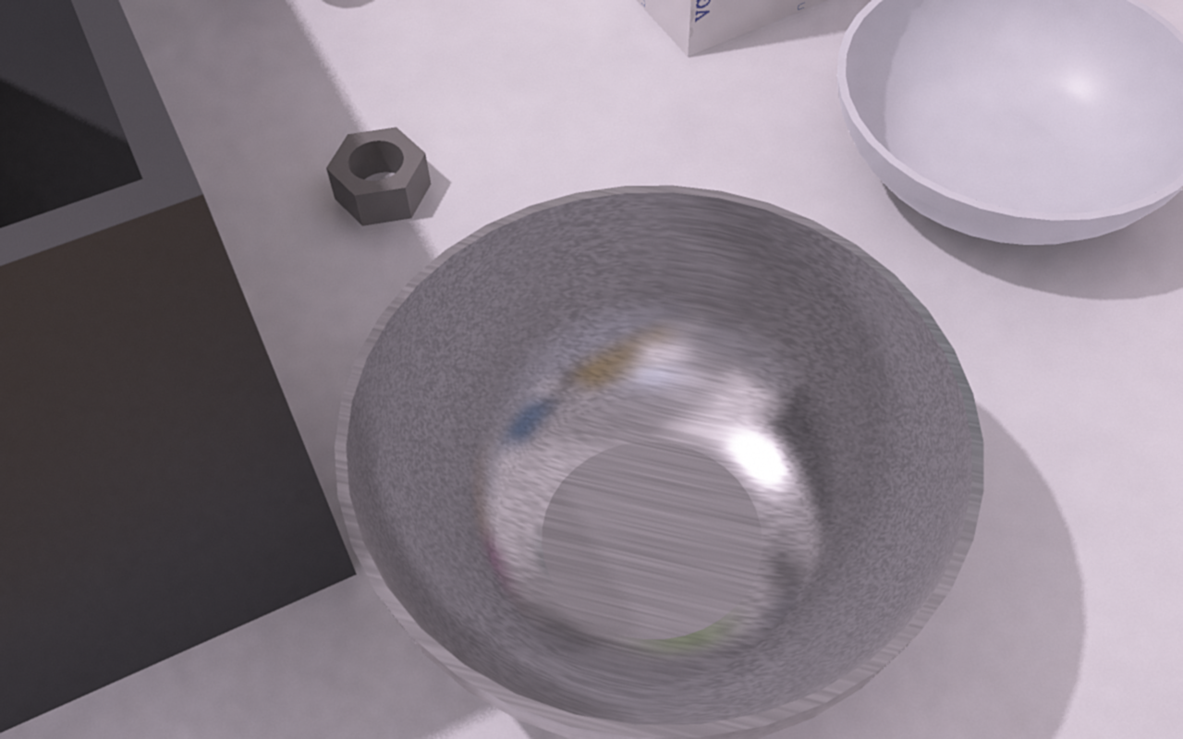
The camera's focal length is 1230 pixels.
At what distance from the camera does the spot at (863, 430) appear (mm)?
372 mm.
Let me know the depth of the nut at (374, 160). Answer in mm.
470 mm.
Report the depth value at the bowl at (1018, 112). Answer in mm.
483 mm.
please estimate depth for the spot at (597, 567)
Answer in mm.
374 mm.
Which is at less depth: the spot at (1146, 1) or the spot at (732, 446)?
The spot at (732, 446).
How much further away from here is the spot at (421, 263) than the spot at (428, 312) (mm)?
86 mm.
